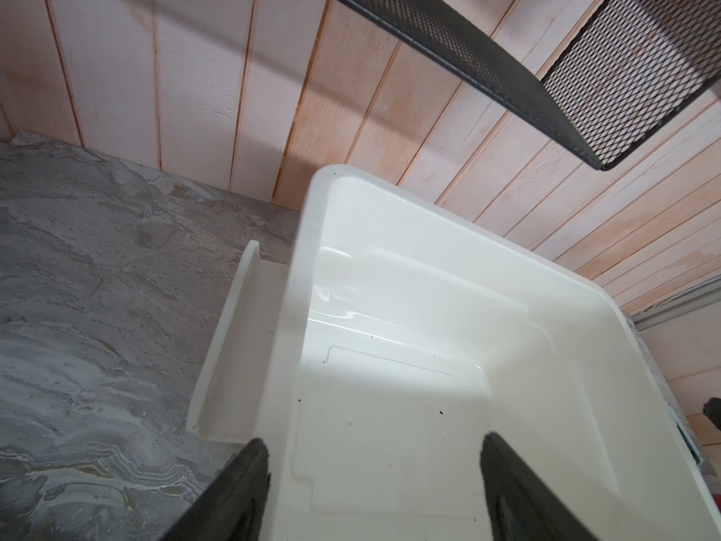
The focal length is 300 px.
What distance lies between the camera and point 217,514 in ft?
0.216

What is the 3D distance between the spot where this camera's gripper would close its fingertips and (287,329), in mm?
61

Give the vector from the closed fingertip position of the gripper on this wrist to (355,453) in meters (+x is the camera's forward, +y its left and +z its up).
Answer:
(0.186, 0.008, -0.106)

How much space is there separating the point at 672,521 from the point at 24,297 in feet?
1.703

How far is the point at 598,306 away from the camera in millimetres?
295

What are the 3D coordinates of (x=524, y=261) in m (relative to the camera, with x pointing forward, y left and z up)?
(0.267, -0.149, 0.008)

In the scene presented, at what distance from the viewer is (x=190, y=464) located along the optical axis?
0.232 meters

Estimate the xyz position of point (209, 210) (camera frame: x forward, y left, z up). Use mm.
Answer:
(353, 169, 63)

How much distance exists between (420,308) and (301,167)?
20.6 cm

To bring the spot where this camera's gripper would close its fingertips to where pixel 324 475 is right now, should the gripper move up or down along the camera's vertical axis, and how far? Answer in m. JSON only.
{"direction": "down", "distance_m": 0.113}

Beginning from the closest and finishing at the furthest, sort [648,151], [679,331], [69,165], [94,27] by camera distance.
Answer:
[94,27] → [69,165] → [648,151] → [679,331]

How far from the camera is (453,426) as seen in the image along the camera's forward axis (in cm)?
33.7

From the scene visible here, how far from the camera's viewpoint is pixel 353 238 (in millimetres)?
250

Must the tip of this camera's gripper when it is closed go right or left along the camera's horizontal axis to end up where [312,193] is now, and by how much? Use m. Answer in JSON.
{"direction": "left", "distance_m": 0.032}

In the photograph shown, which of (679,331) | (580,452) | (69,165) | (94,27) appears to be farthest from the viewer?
(679,331)

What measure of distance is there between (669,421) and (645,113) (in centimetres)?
22.9

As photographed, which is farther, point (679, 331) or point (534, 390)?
point (679, 331)

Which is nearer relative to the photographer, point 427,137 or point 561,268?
point 561,268

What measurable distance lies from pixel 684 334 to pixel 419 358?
74.9 cm

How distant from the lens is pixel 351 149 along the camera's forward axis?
1.143 ft

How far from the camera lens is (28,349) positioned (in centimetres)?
22.9

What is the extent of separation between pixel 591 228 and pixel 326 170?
19.37 inches

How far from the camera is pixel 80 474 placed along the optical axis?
20.7 cm

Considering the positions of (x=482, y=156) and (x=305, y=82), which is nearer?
(x=305, y=82)

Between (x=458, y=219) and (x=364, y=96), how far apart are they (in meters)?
0.157

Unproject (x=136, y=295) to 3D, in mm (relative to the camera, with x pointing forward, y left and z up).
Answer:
(277, 197, -21)

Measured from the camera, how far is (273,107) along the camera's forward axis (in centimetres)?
30.9
